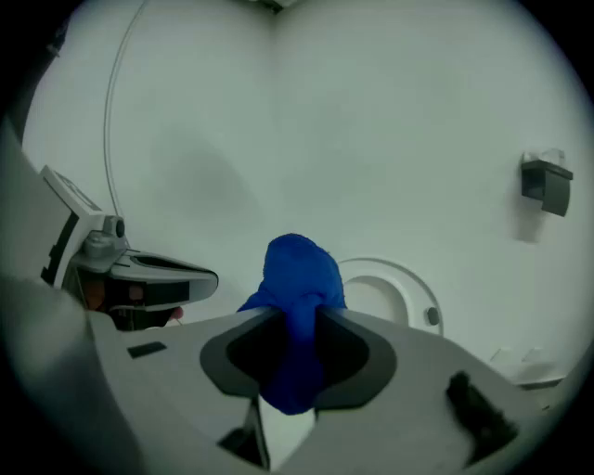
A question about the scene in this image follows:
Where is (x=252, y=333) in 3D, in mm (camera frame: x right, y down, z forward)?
(-24, 52, 64)

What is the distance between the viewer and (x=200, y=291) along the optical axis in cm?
11.7

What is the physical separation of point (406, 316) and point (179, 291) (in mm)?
381

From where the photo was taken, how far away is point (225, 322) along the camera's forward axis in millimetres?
66

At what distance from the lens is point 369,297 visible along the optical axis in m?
0.286

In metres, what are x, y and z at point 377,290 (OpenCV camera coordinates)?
(0.174, 0.121, 0.275)

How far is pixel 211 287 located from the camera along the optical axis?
130mm

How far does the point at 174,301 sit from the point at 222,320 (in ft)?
0.225

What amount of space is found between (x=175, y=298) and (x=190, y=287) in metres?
0.017

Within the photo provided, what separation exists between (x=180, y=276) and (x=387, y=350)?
146 millimetres

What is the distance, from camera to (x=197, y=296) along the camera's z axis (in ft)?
0.376

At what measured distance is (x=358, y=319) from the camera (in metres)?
0.072

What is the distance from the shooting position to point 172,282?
8.8 centimetres

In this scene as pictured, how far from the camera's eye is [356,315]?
78 mm

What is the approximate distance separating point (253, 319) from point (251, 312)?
0.52 inches

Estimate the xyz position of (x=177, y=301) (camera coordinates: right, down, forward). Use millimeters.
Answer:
(-107, 59, 95)

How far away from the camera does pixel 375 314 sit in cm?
27.9
